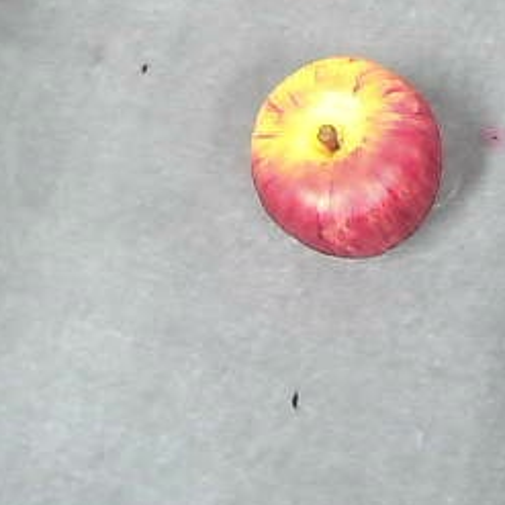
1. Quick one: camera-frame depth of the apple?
32.2cm.
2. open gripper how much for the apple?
6.8cm.
